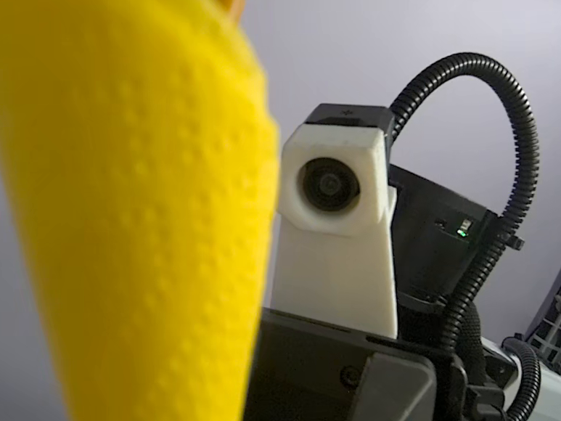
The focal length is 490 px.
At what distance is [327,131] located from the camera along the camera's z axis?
177 mm

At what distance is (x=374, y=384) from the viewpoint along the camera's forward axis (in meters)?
0.17

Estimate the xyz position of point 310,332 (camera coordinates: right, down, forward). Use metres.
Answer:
(0.009, 0.043, 0.191)

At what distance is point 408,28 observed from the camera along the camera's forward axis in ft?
2.20

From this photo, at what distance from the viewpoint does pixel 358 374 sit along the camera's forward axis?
0.19 m

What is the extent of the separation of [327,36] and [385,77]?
9.1 cm

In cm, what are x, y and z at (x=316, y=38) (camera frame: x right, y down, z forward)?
(3.9, -20.9, 65.6)

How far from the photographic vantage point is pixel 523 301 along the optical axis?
0.78 meters

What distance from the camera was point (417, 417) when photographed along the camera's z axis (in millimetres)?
168

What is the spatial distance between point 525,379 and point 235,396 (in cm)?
34.3

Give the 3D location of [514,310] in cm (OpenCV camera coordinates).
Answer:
(32.2, 13.3, 77.9)

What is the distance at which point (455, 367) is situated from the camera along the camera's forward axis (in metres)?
0.20

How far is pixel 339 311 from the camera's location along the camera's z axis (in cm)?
20.0

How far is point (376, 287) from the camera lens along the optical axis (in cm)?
19.4
